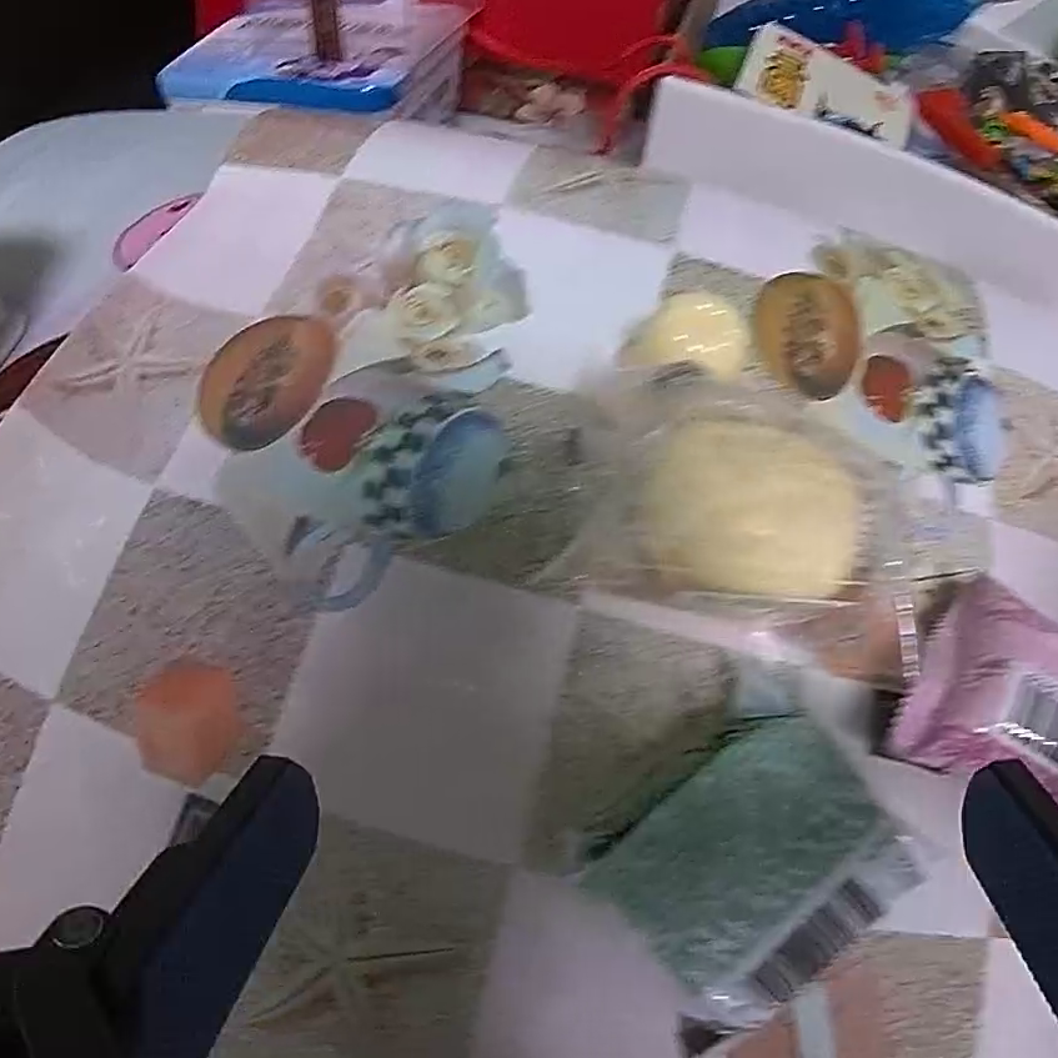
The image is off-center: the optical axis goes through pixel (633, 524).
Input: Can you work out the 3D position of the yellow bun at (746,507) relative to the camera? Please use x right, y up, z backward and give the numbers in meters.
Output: (0.024, 0.008, -0.166)
